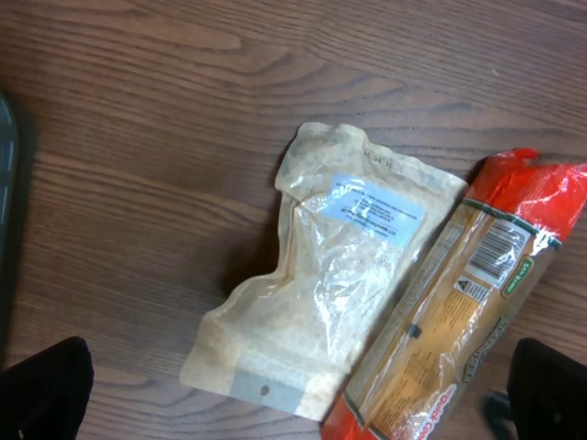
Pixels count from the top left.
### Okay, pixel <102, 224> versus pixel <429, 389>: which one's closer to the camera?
I'd say pixel <429, 389>.

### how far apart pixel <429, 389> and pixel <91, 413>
I'd say 28.0cm.

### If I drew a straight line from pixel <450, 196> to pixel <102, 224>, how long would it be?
The distance is about 27.8cm.

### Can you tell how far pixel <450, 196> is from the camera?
Depth: 31.0cm.

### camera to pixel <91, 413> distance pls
Maybe 33.8cm.

